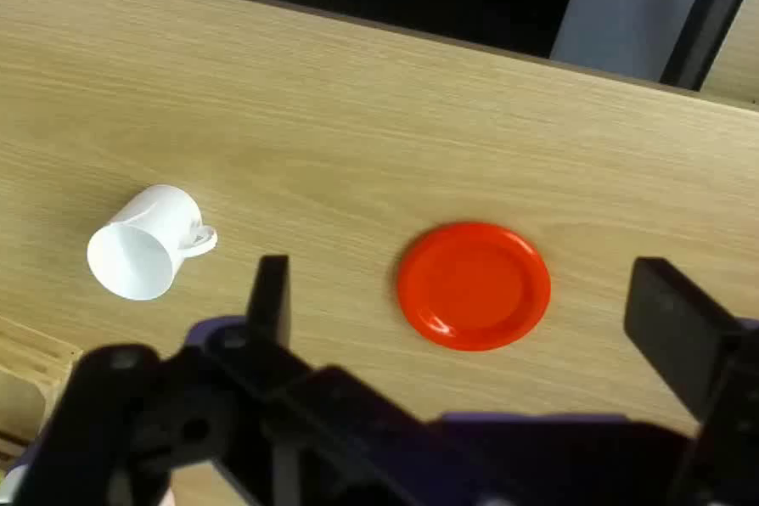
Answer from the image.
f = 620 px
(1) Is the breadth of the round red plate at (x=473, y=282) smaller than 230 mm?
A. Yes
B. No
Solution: A
